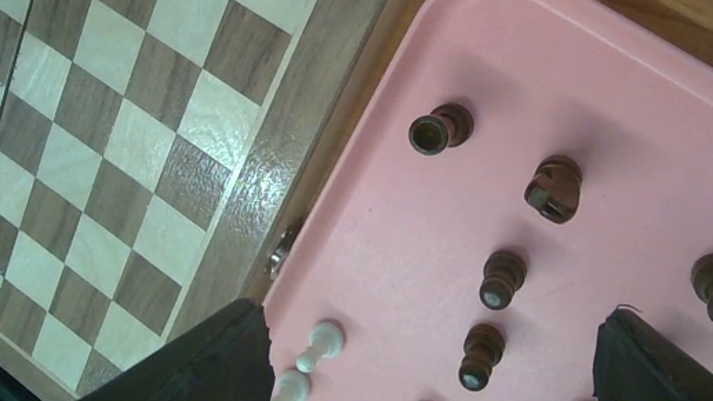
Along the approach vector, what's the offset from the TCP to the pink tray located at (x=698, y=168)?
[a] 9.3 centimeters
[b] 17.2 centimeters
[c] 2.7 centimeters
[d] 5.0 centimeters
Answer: [a] 9.3 centimeters
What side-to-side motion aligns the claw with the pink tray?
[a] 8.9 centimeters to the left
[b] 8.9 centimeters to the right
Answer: [b] 8.9 centimeters to the right
